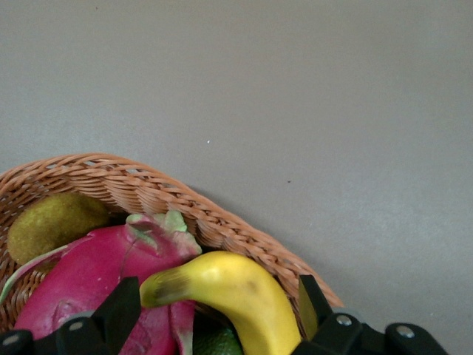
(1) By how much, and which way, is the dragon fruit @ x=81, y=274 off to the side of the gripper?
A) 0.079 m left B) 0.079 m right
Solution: A)
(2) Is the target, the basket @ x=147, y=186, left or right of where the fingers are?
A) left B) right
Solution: A)
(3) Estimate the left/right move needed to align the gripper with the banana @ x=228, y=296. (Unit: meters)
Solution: 0.005 m right
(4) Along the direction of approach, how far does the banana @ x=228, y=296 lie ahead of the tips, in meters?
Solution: 0.009 m
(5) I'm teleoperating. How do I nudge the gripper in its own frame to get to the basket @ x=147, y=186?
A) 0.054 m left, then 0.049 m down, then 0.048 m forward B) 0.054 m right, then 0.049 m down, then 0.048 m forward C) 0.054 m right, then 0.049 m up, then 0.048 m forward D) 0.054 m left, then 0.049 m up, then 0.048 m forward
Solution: D)
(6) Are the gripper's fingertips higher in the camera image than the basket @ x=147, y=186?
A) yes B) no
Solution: B)
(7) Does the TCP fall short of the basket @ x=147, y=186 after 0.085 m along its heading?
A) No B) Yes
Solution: A)
